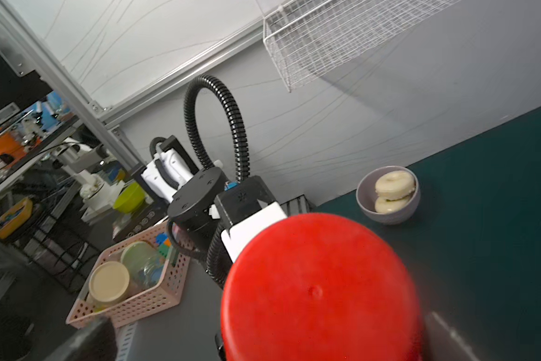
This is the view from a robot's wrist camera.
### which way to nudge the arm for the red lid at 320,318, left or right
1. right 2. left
1.

